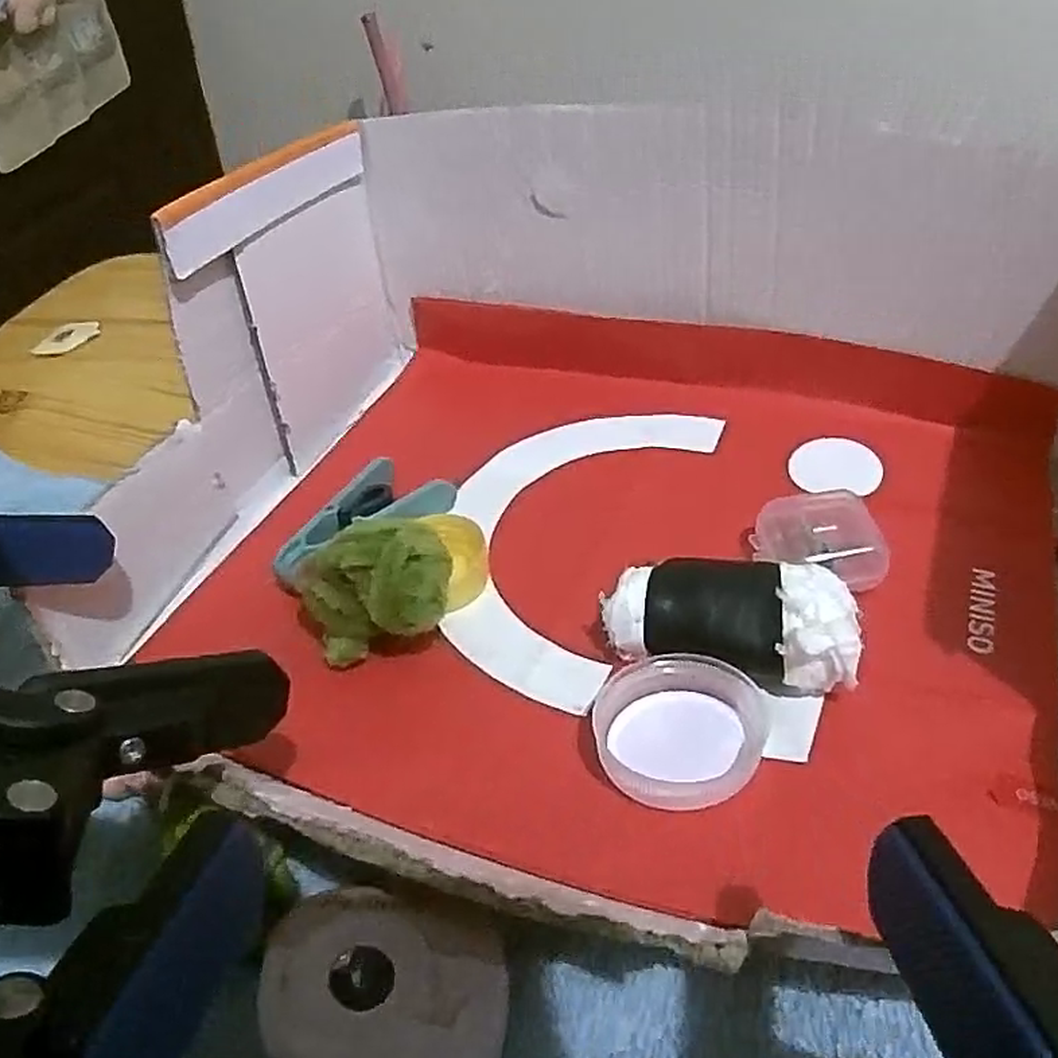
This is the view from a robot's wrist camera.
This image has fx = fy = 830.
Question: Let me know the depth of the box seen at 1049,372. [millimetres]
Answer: ~233 millimetres

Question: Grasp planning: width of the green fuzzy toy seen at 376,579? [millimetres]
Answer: ~40 millimetres

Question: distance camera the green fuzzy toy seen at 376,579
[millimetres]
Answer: ~202 millimetres

